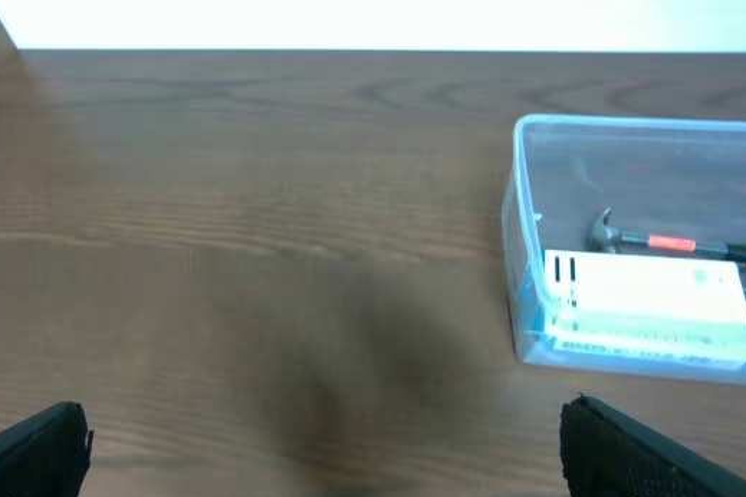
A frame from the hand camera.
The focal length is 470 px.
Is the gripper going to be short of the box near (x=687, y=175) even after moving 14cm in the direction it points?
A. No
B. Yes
B
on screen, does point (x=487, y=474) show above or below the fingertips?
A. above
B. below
B
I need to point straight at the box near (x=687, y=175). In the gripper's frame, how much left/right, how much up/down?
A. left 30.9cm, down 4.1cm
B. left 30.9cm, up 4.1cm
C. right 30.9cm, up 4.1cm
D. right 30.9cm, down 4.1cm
D
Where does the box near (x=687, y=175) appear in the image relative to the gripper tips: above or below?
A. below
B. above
B
